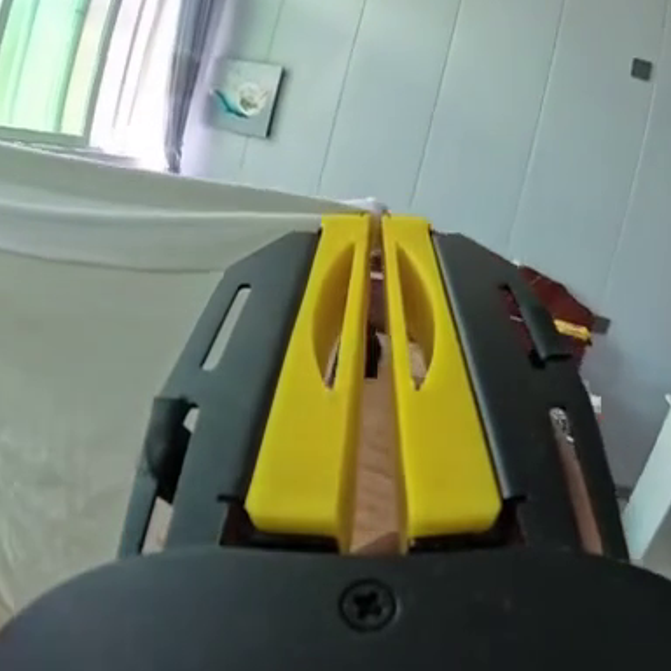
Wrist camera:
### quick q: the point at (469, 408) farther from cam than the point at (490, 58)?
Nope

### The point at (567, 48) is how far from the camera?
Around 1.98 m

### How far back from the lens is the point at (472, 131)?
Around 2.25 m

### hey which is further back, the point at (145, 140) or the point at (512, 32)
The point at (145, 140)

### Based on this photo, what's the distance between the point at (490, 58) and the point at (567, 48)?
Around 0.40 m

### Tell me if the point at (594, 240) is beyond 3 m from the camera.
Nope

